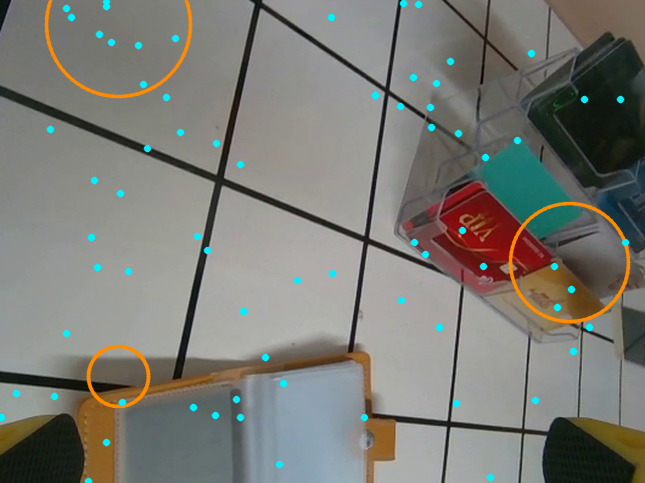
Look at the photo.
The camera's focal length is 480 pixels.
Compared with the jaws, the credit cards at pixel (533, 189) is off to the right.
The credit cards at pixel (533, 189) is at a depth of 0.287 meters.
